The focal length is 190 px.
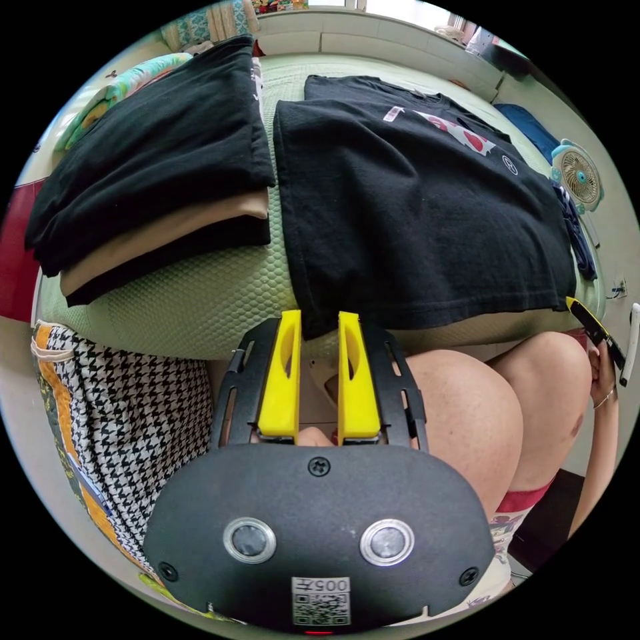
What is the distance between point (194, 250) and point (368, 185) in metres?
0.18

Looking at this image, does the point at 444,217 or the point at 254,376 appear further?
the point at 444,217

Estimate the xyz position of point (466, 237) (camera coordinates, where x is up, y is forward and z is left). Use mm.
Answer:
(96, 157, -155)

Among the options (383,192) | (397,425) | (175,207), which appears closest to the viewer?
(397,425)

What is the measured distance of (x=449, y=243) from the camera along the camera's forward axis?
159 mm

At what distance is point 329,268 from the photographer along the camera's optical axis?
16.0 cm

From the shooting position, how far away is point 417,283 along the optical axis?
15.6 cm

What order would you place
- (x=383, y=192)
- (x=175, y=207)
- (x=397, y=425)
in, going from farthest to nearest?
(x=383, y=192)
(x=175, y=207)
(x=397, y=425)

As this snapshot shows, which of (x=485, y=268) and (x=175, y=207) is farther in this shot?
(x=485, y=268)

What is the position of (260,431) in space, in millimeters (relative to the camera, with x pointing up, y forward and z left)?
(-41, 64, 25)

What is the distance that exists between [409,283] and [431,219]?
0.08 meters

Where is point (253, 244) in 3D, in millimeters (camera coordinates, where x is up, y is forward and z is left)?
(75, 158, 65)

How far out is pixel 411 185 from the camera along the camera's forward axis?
15.6cm

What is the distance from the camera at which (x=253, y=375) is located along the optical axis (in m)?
0.08

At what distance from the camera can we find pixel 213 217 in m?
0.12

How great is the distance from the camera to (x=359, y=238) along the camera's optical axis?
0.524 ft

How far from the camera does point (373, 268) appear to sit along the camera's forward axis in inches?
6.33

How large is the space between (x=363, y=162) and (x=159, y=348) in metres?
0.34

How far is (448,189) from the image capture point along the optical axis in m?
0.16

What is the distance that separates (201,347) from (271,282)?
0.394ft

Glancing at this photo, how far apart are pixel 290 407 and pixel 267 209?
0.16 metres

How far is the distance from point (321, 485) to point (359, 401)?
0.125ft
